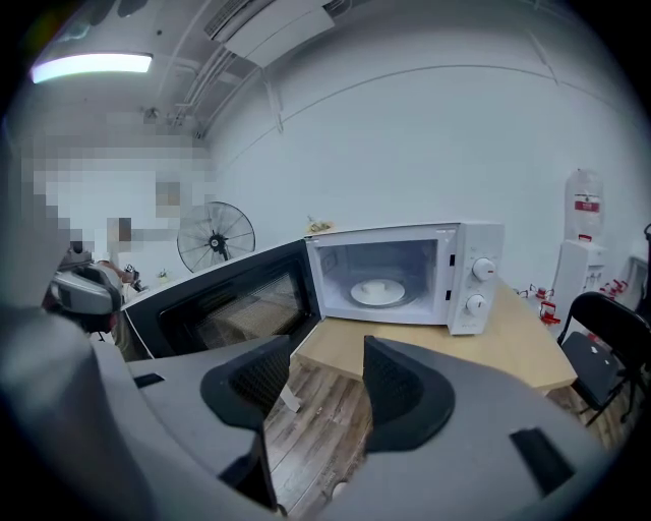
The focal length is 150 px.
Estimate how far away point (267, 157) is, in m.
1.388
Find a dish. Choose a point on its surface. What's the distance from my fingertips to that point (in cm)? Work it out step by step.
Where the fingertips would meet: pixel (317, 332), depth ≈ 10.7 cm
Dish: pixel (379, 291), depth ≈ 41.8 cm
Ahead = object depth - fingertip depth = 41.8 - 10.7 = 31.1 cm
Right of the fingertips ≈ 15.7 cm
Down from the fingertips ≈ 3.5 cm
Total distance = √(ahead² + right² + down²) = √(31.1² + 15.7² + 3.5²) = 35.0 cm
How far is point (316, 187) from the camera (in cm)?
122.3
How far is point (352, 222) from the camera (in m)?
1.167
